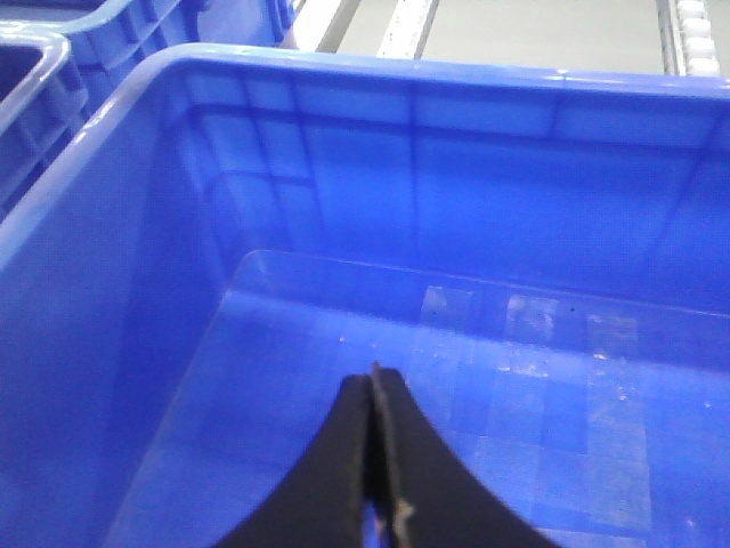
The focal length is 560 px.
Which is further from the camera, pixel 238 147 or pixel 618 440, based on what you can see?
pixel 238 147

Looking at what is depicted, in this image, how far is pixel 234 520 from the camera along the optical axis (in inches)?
11.26

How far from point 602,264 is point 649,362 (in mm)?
61

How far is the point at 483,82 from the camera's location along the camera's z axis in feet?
0.822

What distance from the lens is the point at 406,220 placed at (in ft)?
1.092

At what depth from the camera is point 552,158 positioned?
0.272m

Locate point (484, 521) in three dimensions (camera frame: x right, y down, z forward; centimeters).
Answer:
(1.3, 3.0, 6.6)

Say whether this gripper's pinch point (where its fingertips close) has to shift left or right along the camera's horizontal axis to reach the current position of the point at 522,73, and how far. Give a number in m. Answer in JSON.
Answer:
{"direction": "right", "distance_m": 0.067}

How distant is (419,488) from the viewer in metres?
0.074

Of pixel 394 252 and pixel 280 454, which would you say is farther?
pixel 394 252

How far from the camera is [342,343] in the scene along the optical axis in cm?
34.5

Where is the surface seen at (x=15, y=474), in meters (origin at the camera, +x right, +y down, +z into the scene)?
(-0.139, 0.083, 0.221)

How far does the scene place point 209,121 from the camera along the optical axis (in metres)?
0.309

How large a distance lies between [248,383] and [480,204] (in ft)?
0.561

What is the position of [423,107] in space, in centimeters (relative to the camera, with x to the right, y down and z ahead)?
(2.6, -7.4, 26.8)

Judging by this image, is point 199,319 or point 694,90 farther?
point 199,319

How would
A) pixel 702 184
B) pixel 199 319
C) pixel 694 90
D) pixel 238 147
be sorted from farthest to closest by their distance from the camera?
pixel 199 319 → pixel 238 147 → pixel 702 184 → pixel 694 90

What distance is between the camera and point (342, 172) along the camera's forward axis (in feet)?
1.035

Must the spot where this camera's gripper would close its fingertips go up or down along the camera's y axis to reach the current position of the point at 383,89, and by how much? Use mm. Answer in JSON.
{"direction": "up", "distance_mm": 114}

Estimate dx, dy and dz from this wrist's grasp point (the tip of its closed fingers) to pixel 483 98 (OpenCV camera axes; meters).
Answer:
(0.051, -0.106, 0.139)

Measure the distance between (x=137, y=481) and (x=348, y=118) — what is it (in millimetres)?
221

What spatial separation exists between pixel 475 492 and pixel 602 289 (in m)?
0.292

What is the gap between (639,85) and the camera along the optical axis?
0.780 ft

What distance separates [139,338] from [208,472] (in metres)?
0.081

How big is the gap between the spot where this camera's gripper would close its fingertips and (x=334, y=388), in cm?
21.5

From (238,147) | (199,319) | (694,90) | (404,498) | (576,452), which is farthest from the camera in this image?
(199,319)

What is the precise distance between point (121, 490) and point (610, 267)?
29.1cm
